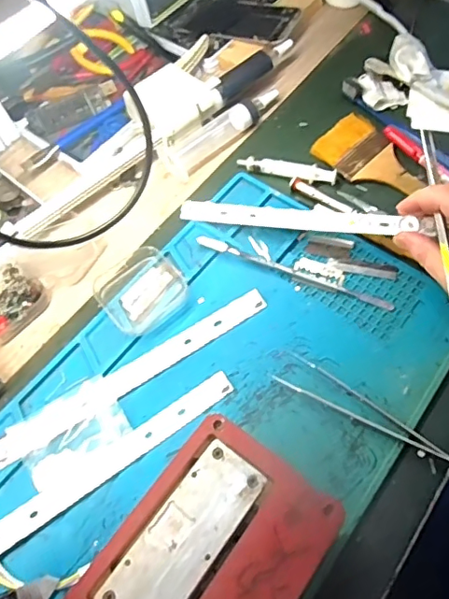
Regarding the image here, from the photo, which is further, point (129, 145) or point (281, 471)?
point (129, 145)

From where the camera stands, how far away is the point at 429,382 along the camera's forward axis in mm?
378

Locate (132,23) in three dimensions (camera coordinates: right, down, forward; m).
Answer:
(-0.104, -0.312, 0.590)

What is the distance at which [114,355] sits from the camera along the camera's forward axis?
0.423 meters

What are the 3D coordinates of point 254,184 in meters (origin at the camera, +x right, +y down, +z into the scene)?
(0.028, -0.106, 0.482)

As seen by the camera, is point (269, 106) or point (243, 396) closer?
point (243, 396)

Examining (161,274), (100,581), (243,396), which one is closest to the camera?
(100,581)

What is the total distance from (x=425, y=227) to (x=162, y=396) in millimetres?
237

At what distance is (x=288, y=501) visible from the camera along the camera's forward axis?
30.9 centimetres

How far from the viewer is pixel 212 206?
1.543ft

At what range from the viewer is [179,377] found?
0.408 m

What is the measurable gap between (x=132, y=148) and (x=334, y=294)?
0.256m

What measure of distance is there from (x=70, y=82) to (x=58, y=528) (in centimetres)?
41.8

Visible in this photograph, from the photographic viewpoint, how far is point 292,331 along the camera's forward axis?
16.33 inches

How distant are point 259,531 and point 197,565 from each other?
0.036 m

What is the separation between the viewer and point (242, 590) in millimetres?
288

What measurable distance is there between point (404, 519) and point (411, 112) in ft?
1.231

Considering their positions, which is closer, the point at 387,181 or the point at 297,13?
the point at 387,181

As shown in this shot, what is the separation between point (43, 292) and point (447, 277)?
0.324 metres

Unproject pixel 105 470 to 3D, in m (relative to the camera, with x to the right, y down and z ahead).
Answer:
(-0.081, 0.117, 0.388)

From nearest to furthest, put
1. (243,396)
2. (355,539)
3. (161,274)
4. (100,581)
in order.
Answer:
(100,581), (355,539), (243,396), (161,274)

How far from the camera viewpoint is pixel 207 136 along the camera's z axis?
516 millimetres

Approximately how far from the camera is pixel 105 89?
54.4 cm
